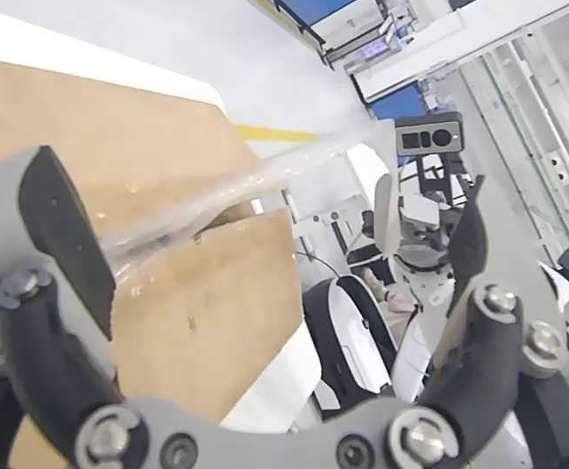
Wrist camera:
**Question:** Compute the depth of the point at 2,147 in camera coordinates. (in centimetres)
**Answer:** Roughly 18.2cm.

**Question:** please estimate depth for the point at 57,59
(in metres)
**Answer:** Roughly 0.453m.

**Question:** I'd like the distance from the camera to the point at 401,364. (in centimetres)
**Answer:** Roughly 208.0cm.

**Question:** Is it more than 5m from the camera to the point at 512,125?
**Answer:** Yes.

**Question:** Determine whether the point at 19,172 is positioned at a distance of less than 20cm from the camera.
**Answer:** Yes.

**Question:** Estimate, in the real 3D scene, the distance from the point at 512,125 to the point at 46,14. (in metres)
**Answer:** Roughly 6.849m.

